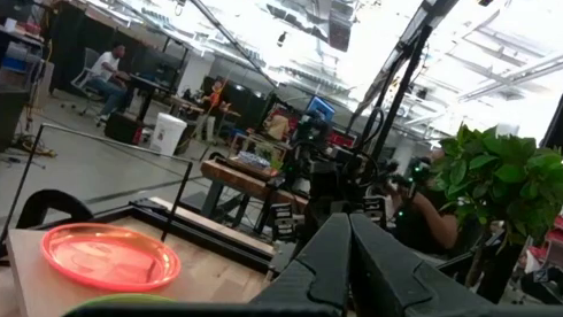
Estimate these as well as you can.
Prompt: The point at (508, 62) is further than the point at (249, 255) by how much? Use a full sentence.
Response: Relative to the point at (249, 255), the point at (508, 62) is further back by 11.1 feet.

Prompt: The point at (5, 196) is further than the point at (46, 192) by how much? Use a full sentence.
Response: Relative to the point at (46, 192), the point at (5, 196) is further back by 6.6 feet.

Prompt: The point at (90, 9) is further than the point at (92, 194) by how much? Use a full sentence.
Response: Relative to the point at (92, 194), the point at (90, 9) is further back by 7.4 feet.

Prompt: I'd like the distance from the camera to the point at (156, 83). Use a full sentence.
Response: The point at (156, 83) is at a depth of 18.3 feet.

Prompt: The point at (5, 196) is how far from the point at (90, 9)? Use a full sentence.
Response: Measured point to point, the point at (90, 9) and the point at (5, 196) are 12.3 feet apart.

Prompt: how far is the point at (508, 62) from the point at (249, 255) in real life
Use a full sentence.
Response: The distance separating the point at (249, 255) and the point at (508, 62) is roughly 14.9 feet.

